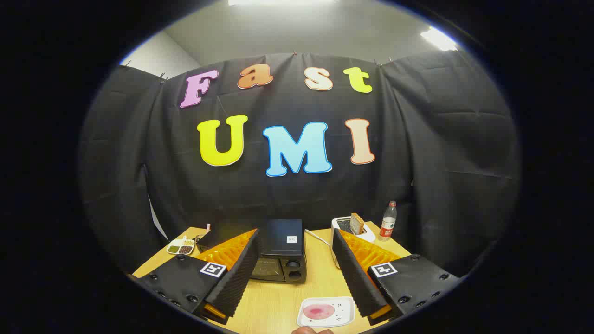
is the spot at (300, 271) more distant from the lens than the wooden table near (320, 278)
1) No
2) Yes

1

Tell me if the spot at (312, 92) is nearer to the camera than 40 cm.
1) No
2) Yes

1

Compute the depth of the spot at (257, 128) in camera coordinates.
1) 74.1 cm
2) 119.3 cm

1

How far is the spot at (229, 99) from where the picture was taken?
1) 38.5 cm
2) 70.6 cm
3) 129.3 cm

2

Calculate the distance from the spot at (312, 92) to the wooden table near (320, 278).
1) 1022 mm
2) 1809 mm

1

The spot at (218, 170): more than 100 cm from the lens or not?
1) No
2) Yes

1

